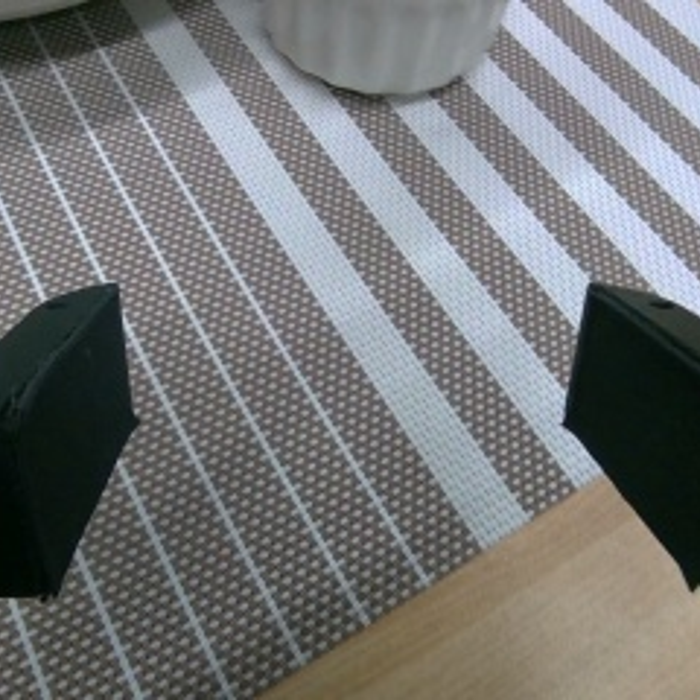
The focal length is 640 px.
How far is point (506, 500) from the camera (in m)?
0.120
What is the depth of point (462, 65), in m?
0.159
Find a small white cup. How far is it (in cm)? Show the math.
Location: (383, 48)
Edges: (278, 46), (485, 46)
Size in pixels = 485 - 278 = 207 px
Real size ≈ 5.2 cm
Depth = focal length × real size / size in pixels = 640 × 5.2 / 207 = 16.1 cm
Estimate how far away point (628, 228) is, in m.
0.149
